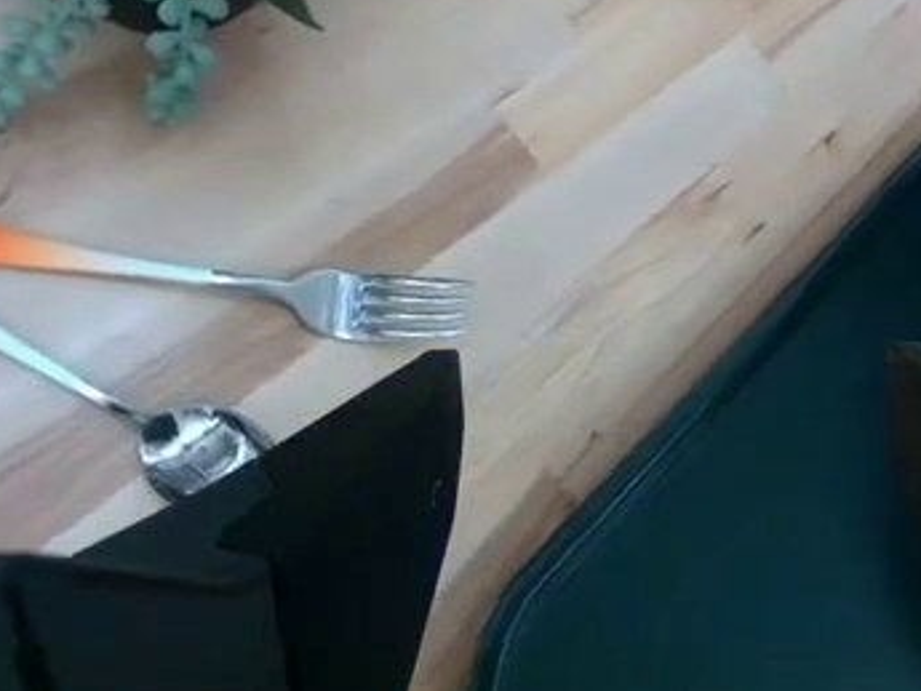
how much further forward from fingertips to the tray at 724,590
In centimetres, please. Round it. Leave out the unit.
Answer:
19
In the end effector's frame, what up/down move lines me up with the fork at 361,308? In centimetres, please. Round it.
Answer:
8 down
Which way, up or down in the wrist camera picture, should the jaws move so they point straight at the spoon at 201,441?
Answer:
down
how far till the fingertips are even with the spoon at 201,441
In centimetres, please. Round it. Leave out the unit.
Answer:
15
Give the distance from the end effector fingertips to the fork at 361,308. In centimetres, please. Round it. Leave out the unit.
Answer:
24
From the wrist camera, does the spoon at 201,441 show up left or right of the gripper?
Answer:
left
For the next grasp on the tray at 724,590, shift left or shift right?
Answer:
right
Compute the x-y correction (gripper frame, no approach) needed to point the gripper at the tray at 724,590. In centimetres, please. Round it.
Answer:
4 right; 20 down
